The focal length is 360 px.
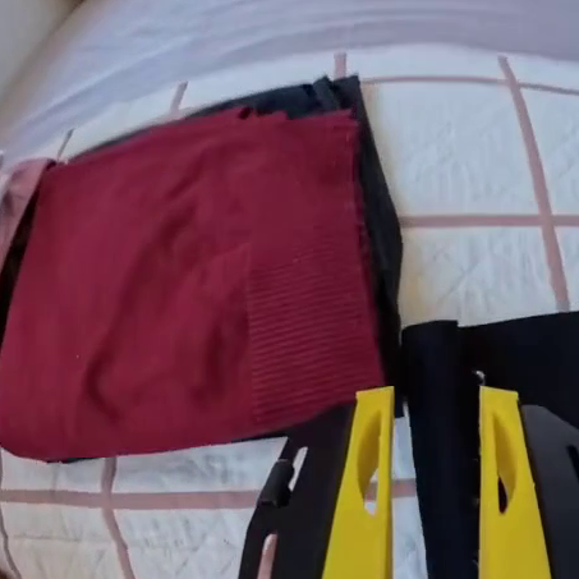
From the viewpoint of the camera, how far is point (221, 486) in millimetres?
205

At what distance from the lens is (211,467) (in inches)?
8.35

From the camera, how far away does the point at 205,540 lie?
19.9cm

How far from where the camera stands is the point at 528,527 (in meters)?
0.052

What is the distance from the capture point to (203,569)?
193mm

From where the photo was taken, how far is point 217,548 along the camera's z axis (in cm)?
19.4

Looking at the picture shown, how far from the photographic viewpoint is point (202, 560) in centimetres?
19.5
